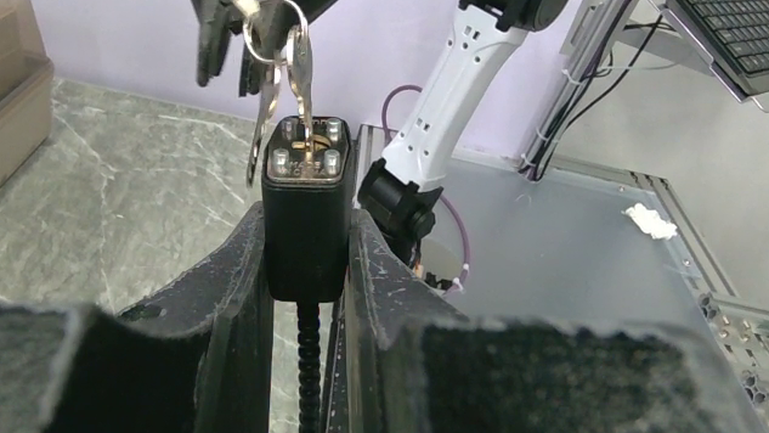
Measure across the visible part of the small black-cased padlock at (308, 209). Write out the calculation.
Physical size ~ 1.9 cm
Endpoints: (264, 209), (351, 209)
Size in the image = 351 - 264 = 87 px
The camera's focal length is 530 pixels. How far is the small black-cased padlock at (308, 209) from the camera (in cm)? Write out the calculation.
Distance from the camera = focal length * physical size / size in the image = 530 * 1.9 / 87 = 11.6 cm
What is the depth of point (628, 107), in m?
0.961
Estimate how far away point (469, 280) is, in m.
0.679
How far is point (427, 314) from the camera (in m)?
0.075
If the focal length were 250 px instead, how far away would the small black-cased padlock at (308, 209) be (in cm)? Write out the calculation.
Distance from the camera = focal length * physical size / size in the image = 250 * 1.9 / 87 = 5.5 cm
